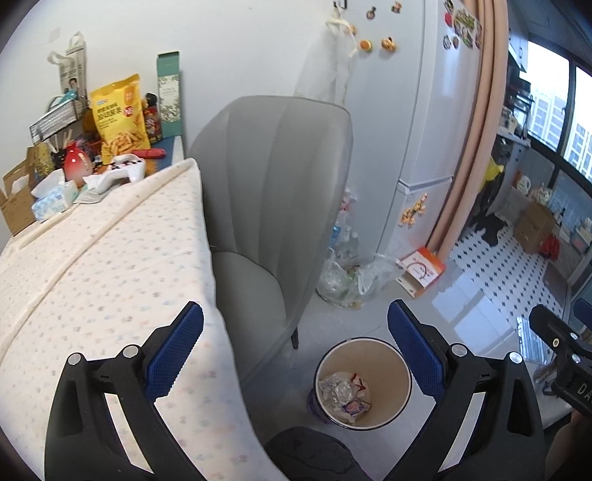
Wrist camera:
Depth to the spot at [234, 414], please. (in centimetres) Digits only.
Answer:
15.9
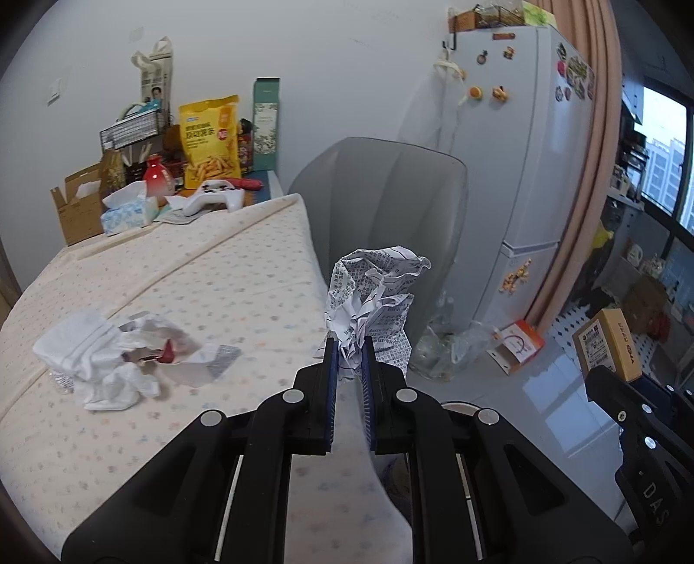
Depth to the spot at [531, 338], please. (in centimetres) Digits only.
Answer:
109.3
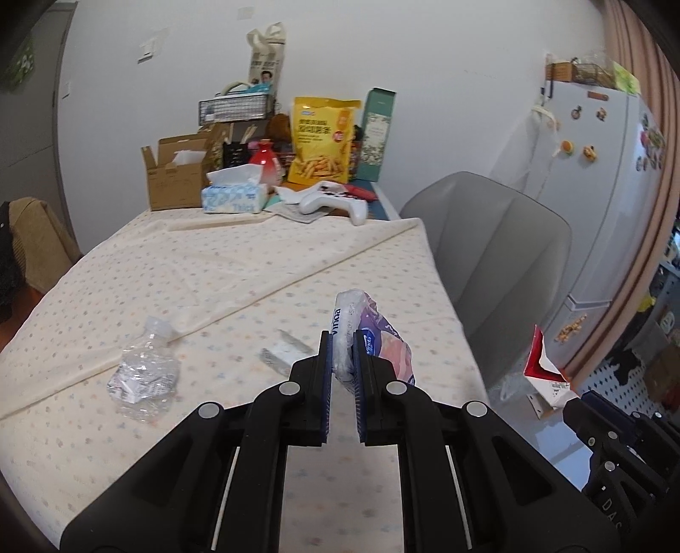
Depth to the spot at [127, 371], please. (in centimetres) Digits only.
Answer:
19.8
